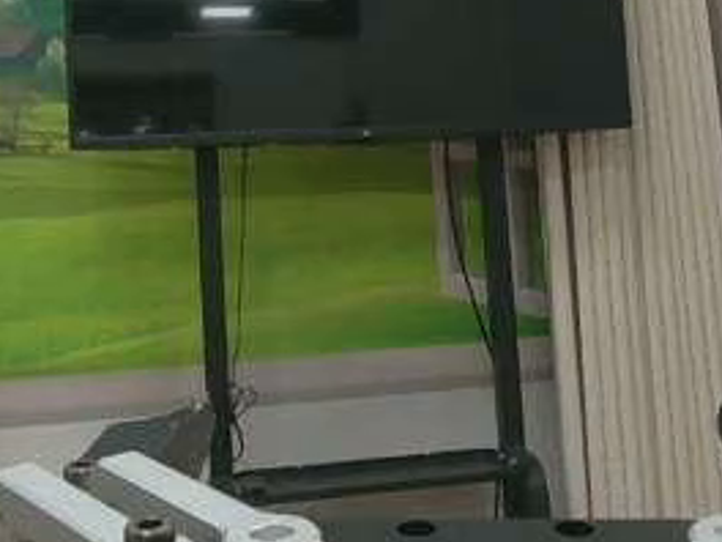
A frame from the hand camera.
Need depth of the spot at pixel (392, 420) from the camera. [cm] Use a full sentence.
The spot at pixel (392, 420) lies at roughly 203.4 centimetres from the camera.

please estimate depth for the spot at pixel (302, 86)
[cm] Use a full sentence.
From the lens, the spot at pixel (302, 86) is about 177.4 centimetres away.

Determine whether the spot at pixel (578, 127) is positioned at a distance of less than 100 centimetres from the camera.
No.

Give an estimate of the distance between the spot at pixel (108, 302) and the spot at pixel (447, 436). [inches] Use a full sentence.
The segment joining the spot at pixel (108, 302) and the spot at pixel (447, 436) has a length of 26.6 inches.

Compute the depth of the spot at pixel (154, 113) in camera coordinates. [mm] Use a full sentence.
The spot at pixel (154, 113) appears at a camera distance of 1738 millimetres.

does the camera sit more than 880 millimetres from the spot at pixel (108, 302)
Yes.

